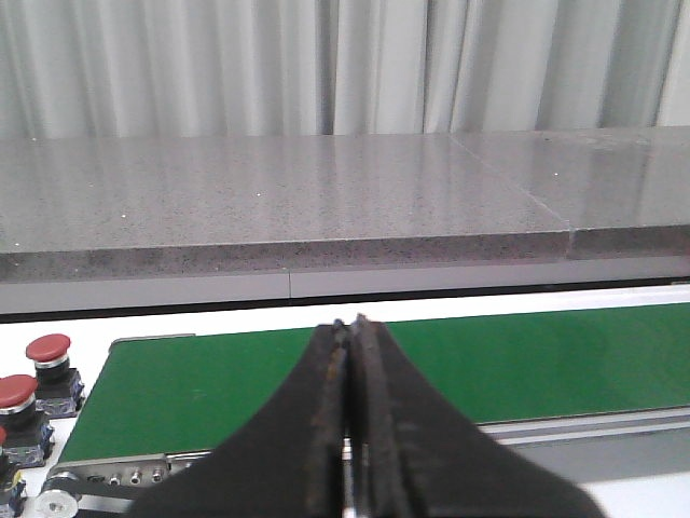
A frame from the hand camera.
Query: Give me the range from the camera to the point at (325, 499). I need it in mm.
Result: The depth is 61mm.
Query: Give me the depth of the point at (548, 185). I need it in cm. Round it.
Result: Its depth is about 87cm.
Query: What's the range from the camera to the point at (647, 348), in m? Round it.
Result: About 0.49m from the camera.
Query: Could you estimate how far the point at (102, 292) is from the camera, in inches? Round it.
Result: Its depth is about 26in.
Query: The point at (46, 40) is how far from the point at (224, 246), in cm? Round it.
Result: approx 81cm
